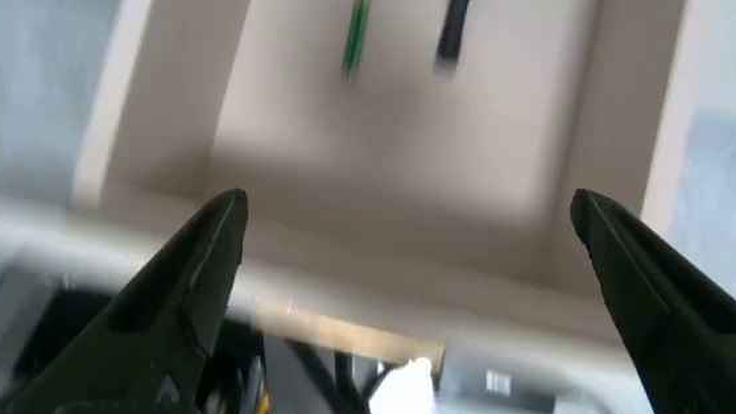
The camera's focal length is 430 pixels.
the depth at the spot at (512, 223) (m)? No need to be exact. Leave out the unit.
0.43
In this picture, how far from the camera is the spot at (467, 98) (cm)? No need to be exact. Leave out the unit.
43
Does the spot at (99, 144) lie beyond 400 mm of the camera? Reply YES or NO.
NO
